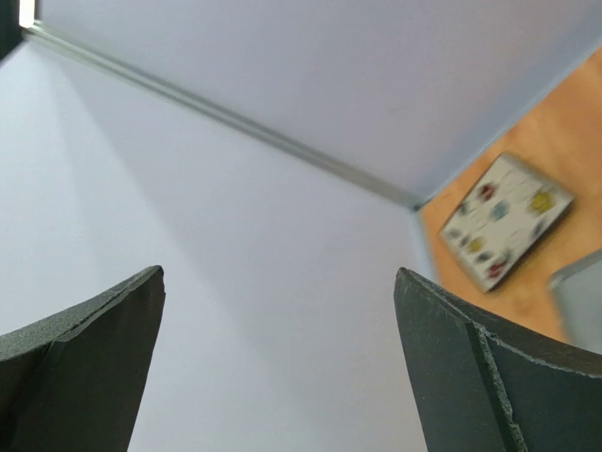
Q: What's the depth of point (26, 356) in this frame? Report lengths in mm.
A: approximately 68 mm
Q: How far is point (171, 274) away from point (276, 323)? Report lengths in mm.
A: approximately 179 mm
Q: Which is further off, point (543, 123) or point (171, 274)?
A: point (543, 123)
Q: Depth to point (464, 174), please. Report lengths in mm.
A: approximately 940 mm
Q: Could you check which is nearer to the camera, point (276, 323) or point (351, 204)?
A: point (276, 323)
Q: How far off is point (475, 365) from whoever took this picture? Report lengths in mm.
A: approximately 89 mm
